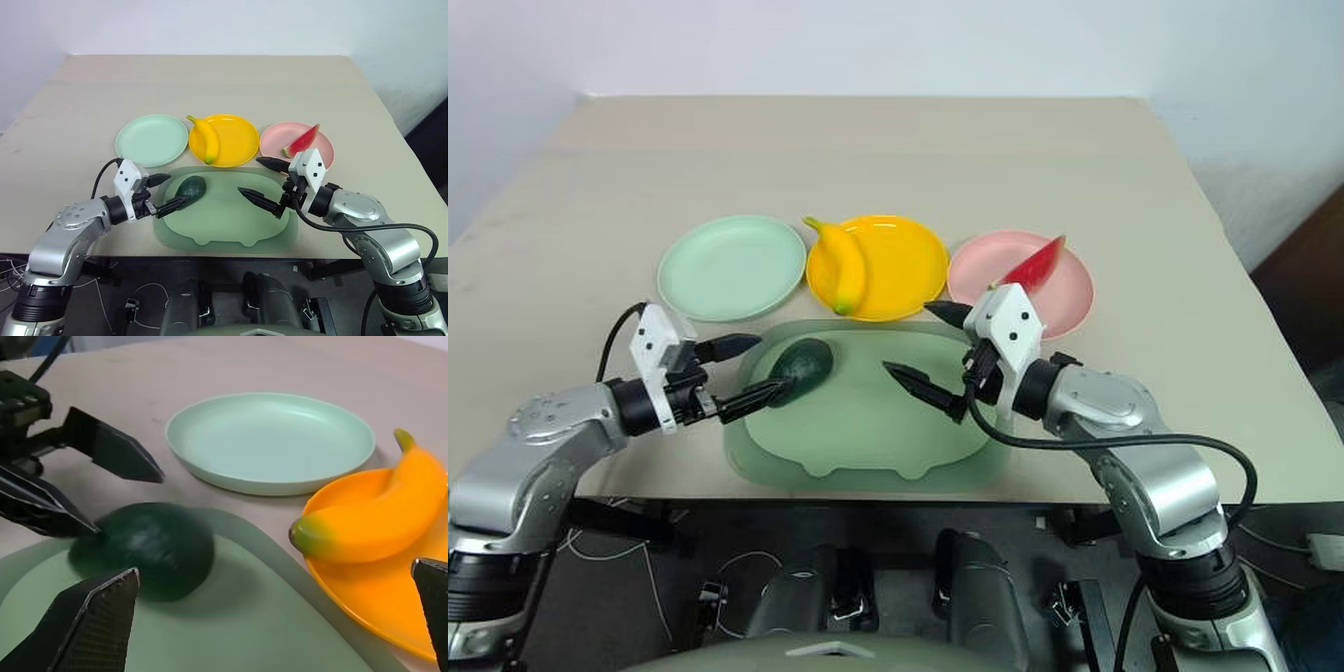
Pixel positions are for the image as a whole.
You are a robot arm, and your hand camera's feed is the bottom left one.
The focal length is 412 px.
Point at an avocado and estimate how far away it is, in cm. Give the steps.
Position in the image: (151, 549)
Edge pixels: (100, 531), (211, 568)
Size in the image = √((211 - 100)² + (568 - 531)²) = 117 px
Real size ≈ 6.3 cm
Depth = focal length × real size / size in the image = 412 × 6.3 / 117 = 22.2 cm
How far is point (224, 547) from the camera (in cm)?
27.6
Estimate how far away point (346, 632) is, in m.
0.22
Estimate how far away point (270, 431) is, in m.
0.42
